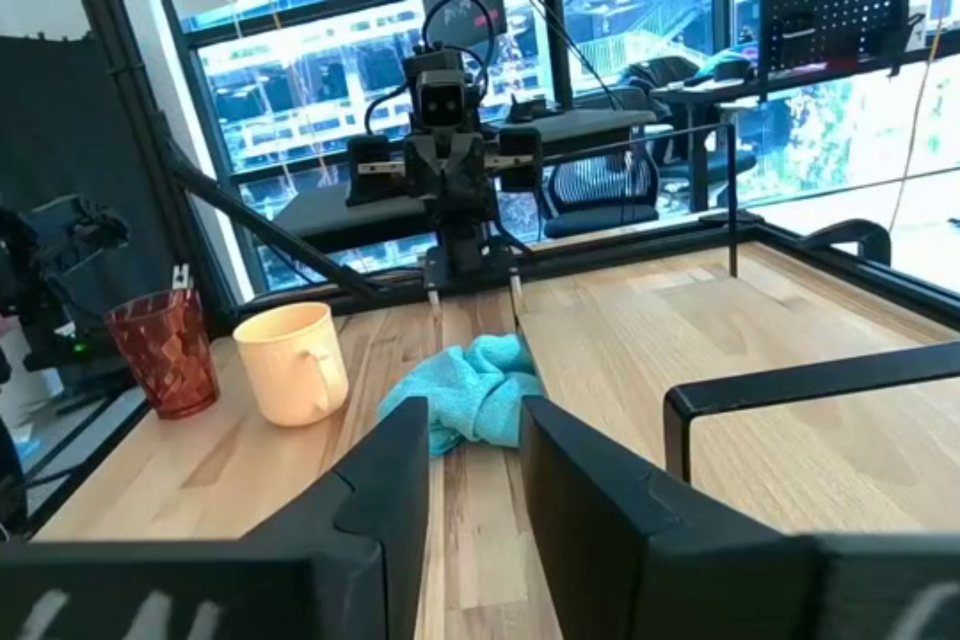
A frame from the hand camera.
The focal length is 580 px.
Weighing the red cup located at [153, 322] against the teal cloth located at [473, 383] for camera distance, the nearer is the teal cloth.
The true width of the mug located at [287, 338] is 79mm.
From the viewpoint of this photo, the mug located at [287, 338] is 467mm away.
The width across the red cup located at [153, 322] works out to 76mm.
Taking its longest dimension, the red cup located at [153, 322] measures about 132mm.
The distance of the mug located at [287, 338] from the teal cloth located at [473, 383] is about 157mm.
